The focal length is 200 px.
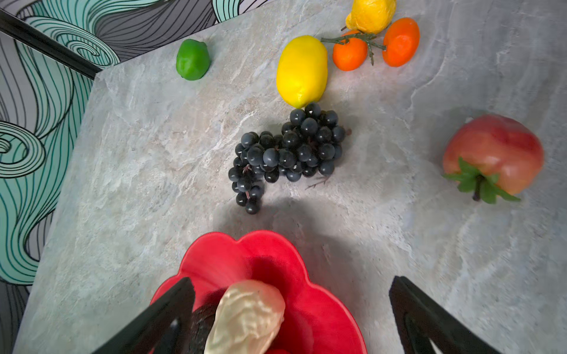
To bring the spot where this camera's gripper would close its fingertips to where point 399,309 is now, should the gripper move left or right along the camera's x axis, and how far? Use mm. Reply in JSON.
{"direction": "right", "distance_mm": 51}

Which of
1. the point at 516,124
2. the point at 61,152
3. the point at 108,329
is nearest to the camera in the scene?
the point at 516,124

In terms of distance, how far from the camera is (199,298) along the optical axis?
0.810ft

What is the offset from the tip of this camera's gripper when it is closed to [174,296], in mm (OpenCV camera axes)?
(-48, -3, -13)

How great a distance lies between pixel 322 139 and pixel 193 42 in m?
0.293

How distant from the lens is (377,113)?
23.8cm

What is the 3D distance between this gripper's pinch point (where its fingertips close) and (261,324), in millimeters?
112

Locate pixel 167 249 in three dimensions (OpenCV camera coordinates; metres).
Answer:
(-0.190, 0.108, 0.311)

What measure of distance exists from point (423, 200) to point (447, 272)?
6.3cm

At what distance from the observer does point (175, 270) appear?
0.295 m

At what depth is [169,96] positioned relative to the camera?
399 millimetres

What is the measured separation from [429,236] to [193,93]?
416mm

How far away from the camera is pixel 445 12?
237 millimetres

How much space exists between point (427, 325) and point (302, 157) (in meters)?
0.155

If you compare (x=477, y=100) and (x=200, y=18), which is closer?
(x=477, y=100)

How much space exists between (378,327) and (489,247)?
0.120m

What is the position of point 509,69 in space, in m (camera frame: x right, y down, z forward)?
(0.223, -0.100, 0.200)

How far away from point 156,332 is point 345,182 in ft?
0.668

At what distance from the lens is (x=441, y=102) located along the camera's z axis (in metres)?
0.216

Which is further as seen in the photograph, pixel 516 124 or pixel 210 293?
pixel 210 293

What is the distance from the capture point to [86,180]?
0.444 metres

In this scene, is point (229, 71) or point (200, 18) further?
point (200, 18)

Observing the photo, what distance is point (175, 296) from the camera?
0.084 m

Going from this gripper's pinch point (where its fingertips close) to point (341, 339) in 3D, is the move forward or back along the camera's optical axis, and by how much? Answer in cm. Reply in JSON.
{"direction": "forward", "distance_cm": 7.3}

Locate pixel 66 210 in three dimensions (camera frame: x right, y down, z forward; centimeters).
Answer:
(-50.3, 7.4, 44.8)

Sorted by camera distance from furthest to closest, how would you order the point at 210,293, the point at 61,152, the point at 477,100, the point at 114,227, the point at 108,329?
1. the point at 61,152
2. the point at 114,227
3. the point at 108,329
4. the point at 210,293
5. the point at 477,100

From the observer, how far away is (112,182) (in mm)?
405
